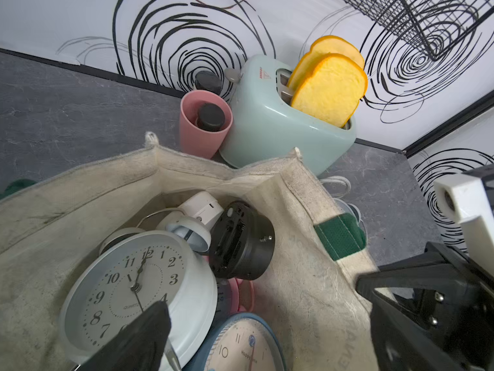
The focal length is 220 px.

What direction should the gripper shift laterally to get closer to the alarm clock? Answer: Left
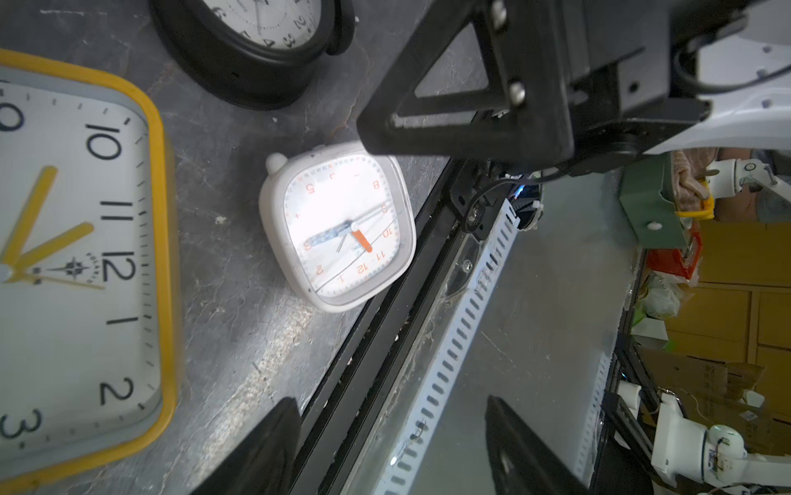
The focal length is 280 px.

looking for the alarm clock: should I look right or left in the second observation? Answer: Left
